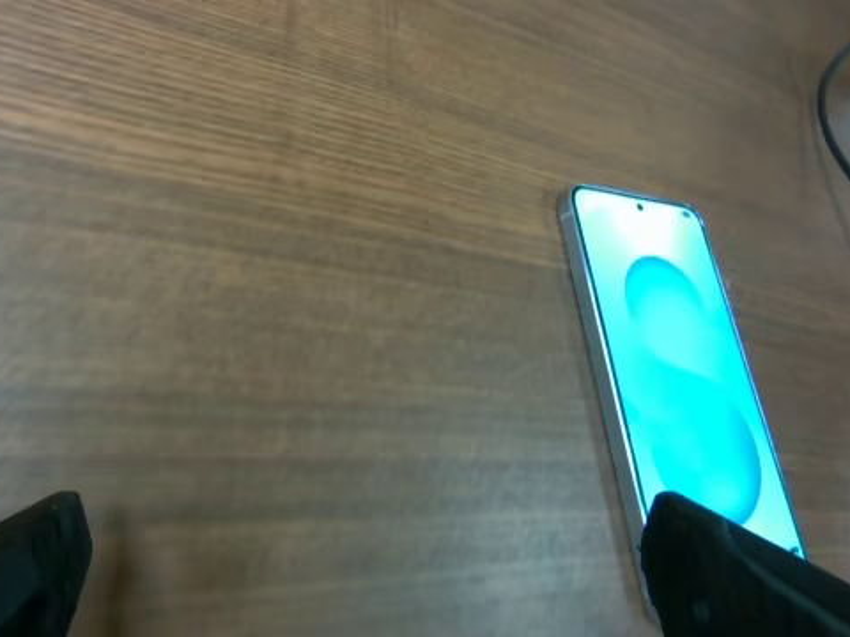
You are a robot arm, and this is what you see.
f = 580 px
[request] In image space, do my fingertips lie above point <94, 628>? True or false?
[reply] True.
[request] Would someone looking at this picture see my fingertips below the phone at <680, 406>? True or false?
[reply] True.
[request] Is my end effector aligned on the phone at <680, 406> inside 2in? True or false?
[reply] False.
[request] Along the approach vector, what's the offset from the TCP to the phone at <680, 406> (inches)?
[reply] About 3in.
